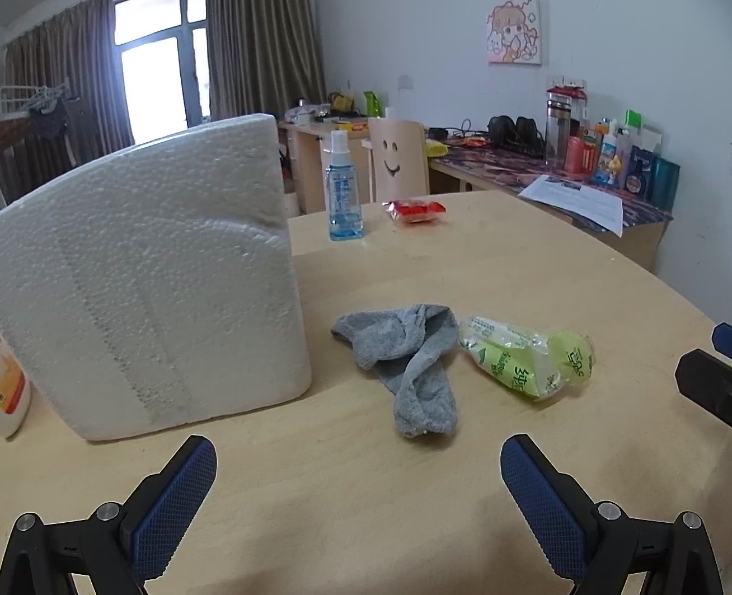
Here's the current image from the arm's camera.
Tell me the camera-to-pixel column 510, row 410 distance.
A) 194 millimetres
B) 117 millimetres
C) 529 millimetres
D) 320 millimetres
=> A)
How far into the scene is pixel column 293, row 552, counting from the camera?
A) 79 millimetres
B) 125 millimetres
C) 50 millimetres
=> B)
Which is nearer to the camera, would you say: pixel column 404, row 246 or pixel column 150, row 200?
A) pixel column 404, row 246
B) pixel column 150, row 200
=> B)
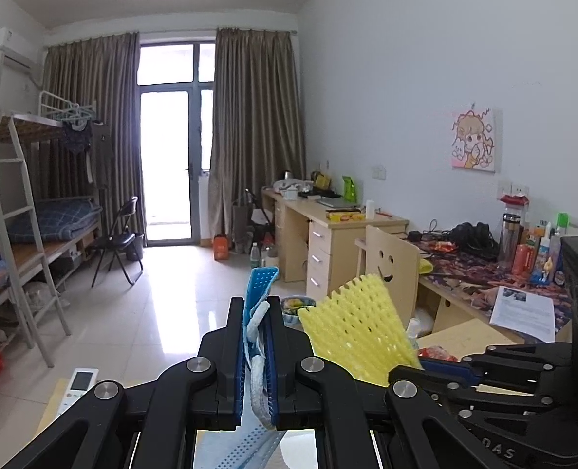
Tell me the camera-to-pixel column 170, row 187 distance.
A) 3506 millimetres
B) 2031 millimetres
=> A)
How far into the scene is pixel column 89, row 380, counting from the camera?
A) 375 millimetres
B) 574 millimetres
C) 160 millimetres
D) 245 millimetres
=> A)
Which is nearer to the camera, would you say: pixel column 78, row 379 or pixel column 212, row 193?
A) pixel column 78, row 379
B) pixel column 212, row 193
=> A)
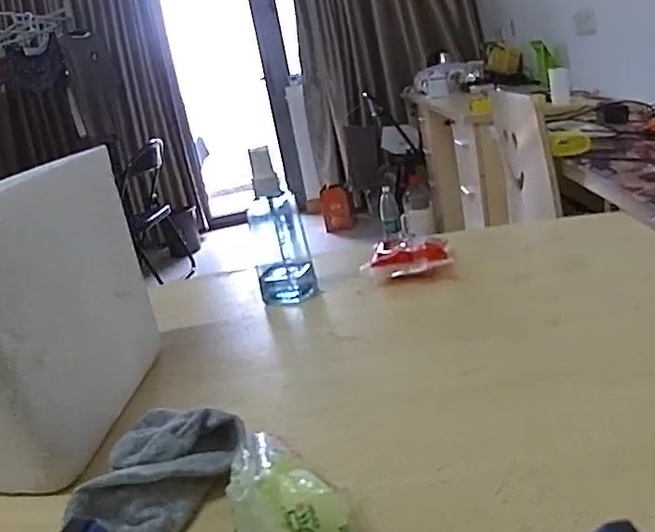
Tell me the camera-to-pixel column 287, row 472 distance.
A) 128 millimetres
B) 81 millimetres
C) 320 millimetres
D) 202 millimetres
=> D)
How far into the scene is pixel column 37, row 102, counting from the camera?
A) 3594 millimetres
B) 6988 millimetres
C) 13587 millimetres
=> A)
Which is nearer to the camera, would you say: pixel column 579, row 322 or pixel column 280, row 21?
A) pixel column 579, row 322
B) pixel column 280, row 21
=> A)
